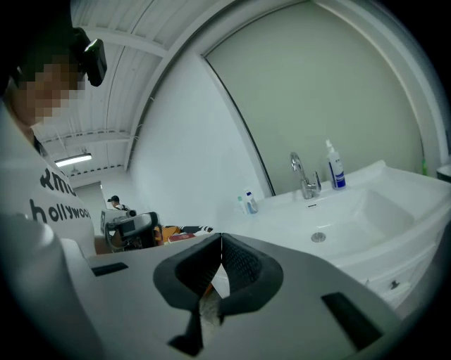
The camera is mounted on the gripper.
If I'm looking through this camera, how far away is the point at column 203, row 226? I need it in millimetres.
About 1092mm.

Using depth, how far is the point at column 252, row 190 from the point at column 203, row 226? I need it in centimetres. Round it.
Around 71cm.

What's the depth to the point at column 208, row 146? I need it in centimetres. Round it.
It's roughly 84cm from the lens.

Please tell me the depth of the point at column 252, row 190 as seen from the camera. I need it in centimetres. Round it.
I'd estimate 71cm.

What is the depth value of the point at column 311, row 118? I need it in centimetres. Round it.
That's 54cm.

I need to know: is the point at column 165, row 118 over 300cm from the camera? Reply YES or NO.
NO.

